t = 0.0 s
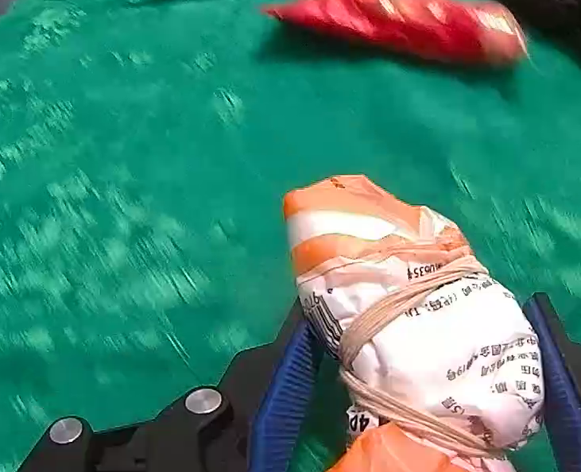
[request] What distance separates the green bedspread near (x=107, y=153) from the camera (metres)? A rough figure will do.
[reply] 0.21 m
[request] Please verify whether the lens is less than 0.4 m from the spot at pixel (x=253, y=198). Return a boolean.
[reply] true
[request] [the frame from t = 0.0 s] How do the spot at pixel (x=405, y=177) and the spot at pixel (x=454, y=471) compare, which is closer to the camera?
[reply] the spot at pixel (x=454, y=471)
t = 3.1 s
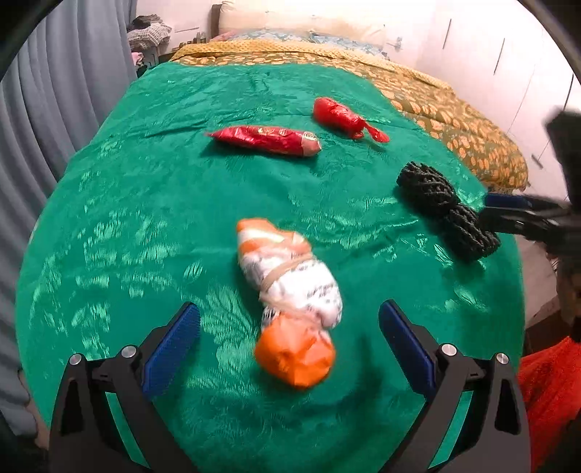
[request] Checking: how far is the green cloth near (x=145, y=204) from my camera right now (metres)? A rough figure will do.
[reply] 0.17 m
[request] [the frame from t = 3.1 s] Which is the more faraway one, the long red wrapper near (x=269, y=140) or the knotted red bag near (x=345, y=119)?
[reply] the knotted red bag
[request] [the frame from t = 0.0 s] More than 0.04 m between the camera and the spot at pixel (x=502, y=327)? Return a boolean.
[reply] true
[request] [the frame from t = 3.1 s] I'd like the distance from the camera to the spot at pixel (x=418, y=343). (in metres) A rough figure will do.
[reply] 0.07 m
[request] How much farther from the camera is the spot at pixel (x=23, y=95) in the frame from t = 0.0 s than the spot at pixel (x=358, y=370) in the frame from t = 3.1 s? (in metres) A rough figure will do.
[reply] 0.14 m
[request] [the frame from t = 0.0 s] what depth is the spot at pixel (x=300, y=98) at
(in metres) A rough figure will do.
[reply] 0.21 m
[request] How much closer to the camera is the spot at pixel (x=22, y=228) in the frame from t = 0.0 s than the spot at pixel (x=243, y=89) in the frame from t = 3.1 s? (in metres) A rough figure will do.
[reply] 0.17 m
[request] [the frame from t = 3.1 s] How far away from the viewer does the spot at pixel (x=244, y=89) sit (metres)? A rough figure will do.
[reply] 0.37 m
